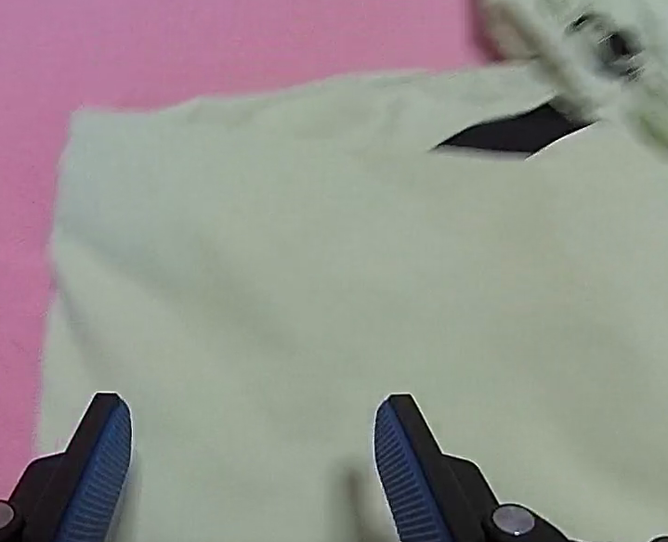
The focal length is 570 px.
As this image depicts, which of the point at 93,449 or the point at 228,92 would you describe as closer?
the point at 93,449

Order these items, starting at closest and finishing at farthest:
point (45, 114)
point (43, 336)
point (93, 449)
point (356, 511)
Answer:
1. point (93, 449)
2. point (356, 511)
3. point (43, 336)
4. point (45, 114)

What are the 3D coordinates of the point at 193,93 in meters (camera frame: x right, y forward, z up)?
(-0.058, 0.229, 0.076)

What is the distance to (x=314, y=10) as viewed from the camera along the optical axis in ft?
0.886

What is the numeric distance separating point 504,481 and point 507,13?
20.4cm

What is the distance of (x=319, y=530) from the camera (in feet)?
0.434

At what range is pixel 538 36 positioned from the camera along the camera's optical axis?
0.231 meters

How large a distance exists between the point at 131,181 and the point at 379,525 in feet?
0.450

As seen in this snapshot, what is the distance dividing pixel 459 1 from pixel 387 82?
0.101 m

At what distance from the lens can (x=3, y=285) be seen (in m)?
0.175

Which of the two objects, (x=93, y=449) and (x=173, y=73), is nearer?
(x=93, y=449)

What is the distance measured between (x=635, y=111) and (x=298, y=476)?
0.646ft

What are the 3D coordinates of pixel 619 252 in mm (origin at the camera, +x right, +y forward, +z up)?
(96, 175, 6)

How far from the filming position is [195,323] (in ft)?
0.525

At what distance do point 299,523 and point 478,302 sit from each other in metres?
0.081

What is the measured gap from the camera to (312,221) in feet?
0.595

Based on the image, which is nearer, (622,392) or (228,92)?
(622,392)

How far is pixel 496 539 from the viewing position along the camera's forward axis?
0.076 metres

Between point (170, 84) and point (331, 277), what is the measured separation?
0.125 m

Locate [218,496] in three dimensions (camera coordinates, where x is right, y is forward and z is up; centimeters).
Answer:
(-2.8, 13.5, -5.8)

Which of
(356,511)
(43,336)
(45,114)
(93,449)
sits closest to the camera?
(93,449)

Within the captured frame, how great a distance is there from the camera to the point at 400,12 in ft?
0.888

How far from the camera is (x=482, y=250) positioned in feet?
0.579
